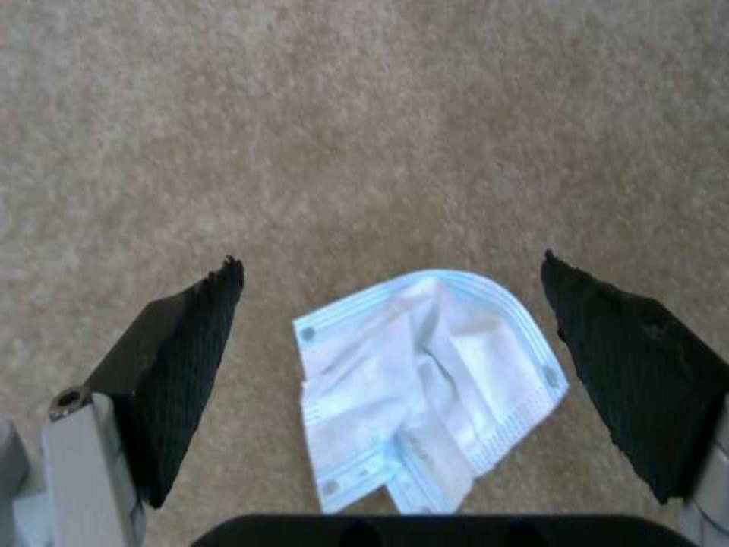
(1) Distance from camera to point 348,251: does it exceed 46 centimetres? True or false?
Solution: False
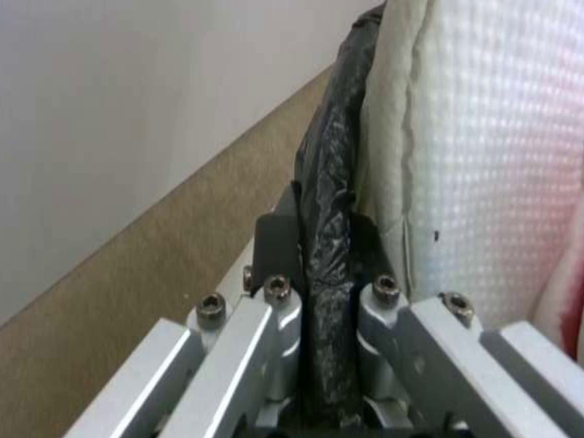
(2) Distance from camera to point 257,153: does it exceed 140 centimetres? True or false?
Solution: False
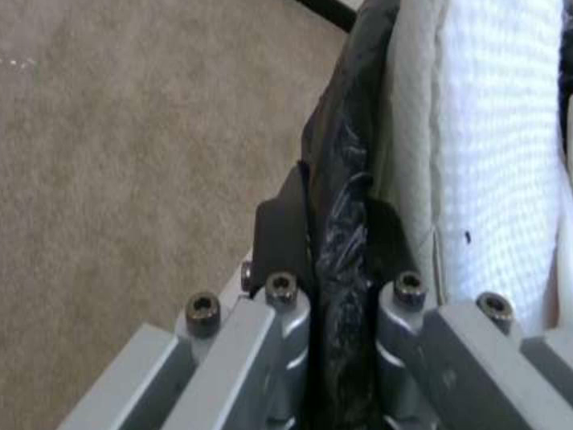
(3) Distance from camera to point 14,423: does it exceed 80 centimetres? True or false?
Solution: False
